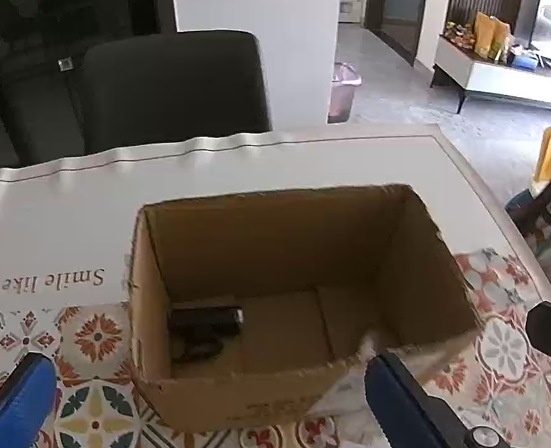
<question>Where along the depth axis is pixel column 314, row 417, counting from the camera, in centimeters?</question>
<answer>32.4 cm</answer>
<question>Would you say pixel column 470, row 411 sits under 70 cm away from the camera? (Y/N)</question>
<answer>Y</answer>
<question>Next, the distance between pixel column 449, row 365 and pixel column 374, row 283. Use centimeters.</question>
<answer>12.6 cm</answer>
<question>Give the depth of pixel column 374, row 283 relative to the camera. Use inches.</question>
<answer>16.3 in</answer>
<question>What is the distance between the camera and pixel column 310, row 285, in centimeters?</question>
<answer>40.6 cm</answer>
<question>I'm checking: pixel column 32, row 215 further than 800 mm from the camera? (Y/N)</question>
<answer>N</answer>
